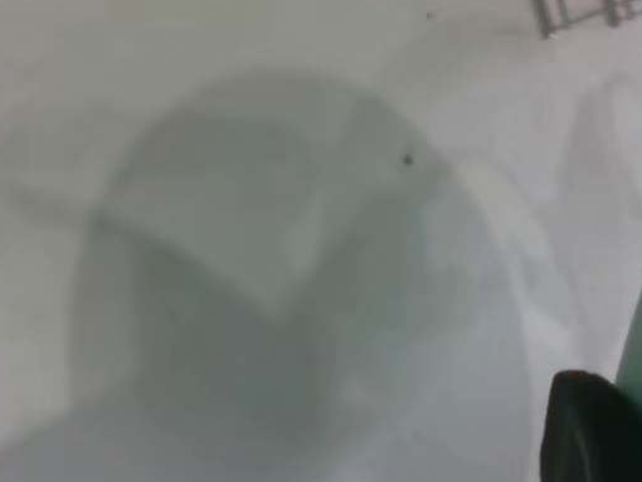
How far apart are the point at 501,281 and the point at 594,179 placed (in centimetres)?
10.9

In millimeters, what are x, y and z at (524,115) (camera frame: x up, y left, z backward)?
(57, -91, -350)

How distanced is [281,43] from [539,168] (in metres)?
0.158

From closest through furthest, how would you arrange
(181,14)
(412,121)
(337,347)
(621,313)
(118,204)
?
(118,204), (181,14), (337,347), (412,121), (621,313)

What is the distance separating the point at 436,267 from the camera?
11.26 inches

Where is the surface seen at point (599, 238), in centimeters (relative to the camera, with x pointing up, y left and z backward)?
(0.1, -13.8, -38.6)

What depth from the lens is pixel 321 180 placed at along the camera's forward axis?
0.249m

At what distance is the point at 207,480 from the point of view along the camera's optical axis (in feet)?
0.659

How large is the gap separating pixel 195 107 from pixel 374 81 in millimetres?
83

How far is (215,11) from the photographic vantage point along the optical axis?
0.748 feet

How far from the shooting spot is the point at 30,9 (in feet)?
0.607

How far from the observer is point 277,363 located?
22.4 cm

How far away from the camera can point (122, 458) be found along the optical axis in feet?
0.607

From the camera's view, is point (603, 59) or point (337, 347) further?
point (603, 59)

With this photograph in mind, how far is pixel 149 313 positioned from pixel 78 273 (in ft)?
0.070

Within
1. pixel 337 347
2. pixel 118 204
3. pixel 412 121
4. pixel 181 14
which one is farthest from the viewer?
pixel 412 121

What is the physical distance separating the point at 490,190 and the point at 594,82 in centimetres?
13.0

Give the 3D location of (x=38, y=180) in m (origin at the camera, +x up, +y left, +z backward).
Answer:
(0.014, 0.066, -0.181)

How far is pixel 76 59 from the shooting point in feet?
0.632

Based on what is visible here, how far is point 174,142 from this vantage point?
21.0 cm

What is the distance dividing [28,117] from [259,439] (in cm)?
10.5

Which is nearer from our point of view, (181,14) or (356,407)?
(181,14)
